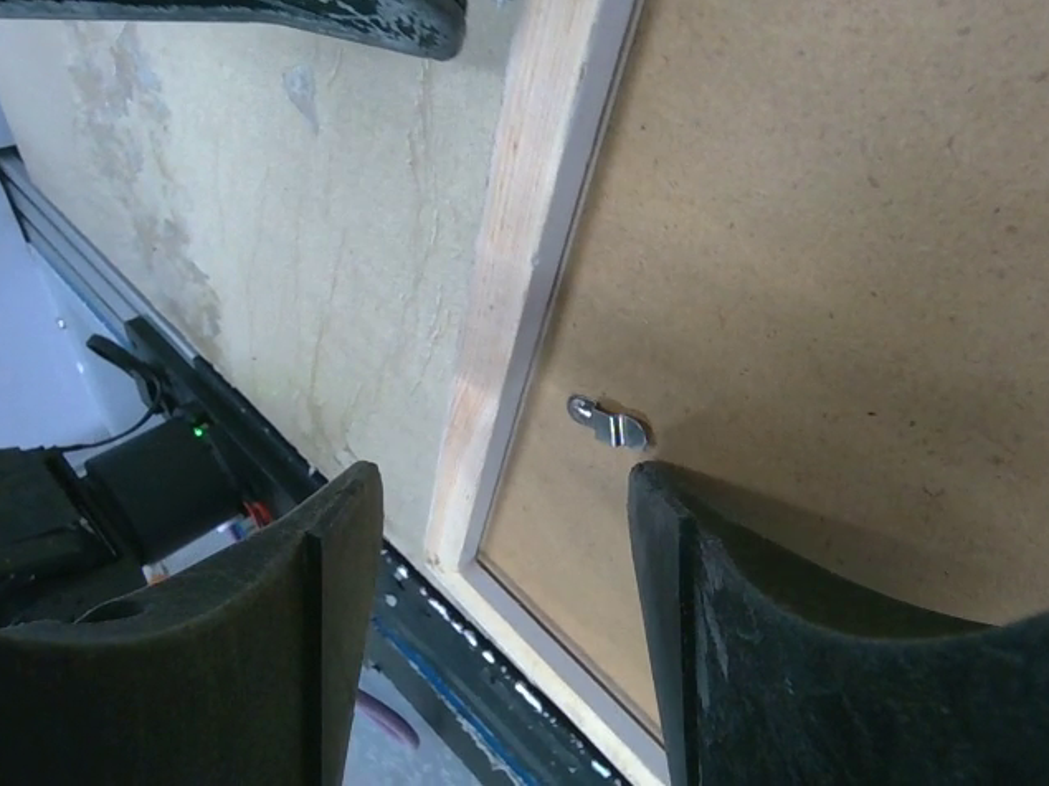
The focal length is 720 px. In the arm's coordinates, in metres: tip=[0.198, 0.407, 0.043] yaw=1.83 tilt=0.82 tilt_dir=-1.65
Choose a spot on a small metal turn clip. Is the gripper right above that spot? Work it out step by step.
Small metal turn clip: at (620, 430)
Spot straight below the gripper: (574, 429)
Error right in the image ≈ 0.014 m
Error up in the image ≈ 0.010 m
Image right, in the arm's axes = (cos(yaw), sin(yaw)) = (cos(1.83), sin(1.83)) = (-0.256, 0.967)
Image up, in the arm's axes = (-sin(yaw), cos(yaw)) = (-0.967, -0.256)
Move = error right × image right + error up × image up = 0.014 × (-0.256, 0.967) + 0.010 × (-0.967, -0.256) = (-0.013, 0.011) m
Target = tip + move = (0.198, 0.407) + (-0.013, 0.011) = (0.185, 0.418) m
Length of the move = √((-0.013)² + 0.011²) = 0.017 m
Lined up (within 0.02 m)? 0.017 < 0.02, so yes
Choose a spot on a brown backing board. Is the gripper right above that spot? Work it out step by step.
Brown backing board: at (882, 291)
Spot straight below the gripper: (574, 429)
Error right in the image ≈ 0.053 m
Error up in the image ≈ 0.056 m
Image right, in the arm's axes = (cos(yaw), sin(yaw)) = (cos(1.83), sin(1.83)) = (-0.256, 0.967)
Image up, in the arm's axes = (-sin(yaw), cos(yaw)) = (-0.967, -0.256)
Move = error right × image right + error up × image up = 0.053 × (-0.256, 0.967) + 0.056 × (-0.967, -0.256) = (-0.068, 0.037) m
Target = tip + move = (0.198, 0.407) + (-0.068, 0.037) = (0.130, 0.444) m
Length of the move = √((-0.068)² + 0.037²) = 0.077 m
Lined up (within 0.02 m)? 0.077 ≥ 0.02, so no
